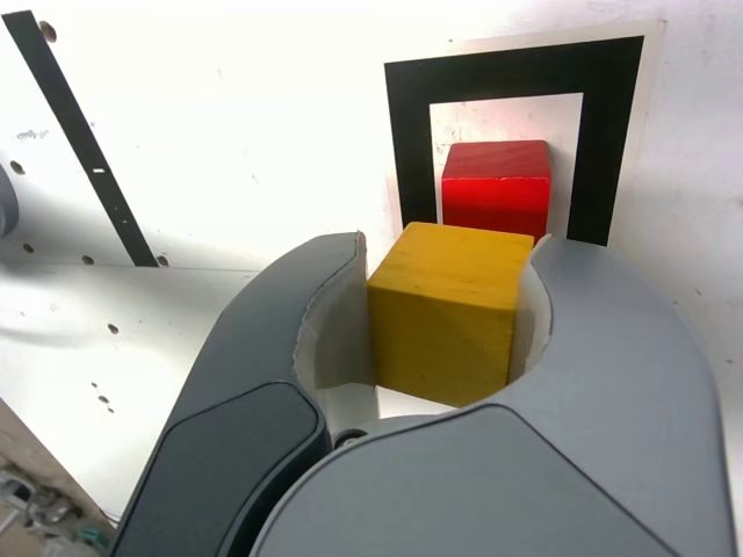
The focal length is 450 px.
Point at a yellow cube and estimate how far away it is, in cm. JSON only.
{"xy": [445, 284], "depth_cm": 11.8}
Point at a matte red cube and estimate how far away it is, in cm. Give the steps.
Location: (493, 180)
Endpoints: (441, 190), (549, 190)
Size in the image = 549 - 441 = 108 px
Actual size ≈ 3.9 cm
Distance from the camera = focal length * actual size / size in the image = 450 * 3.9 / 108 = 16.2 cm
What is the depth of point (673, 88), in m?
0.169
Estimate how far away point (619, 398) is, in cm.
6.2
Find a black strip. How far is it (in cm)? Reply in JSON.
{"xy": [21, 26], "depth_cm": 22.4}
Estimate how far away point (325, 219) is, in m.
0.245
